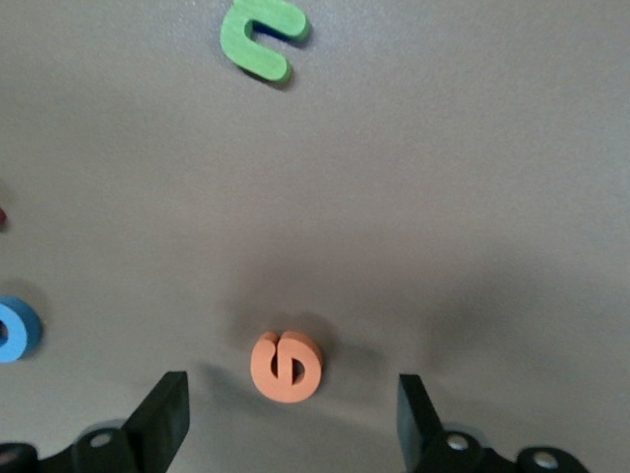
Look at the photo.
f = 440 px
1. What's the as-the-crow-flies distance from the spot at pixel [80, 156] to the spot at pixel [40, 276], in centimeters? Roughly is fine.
5 centimeters.
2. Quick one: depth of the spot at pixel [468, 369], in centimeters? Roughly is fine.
16 centimeters.
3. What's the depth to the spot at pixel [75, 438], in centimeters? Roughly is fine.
18 centimeters.
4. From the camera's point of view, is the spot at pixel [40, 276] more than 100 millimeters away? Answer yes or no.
Yes.
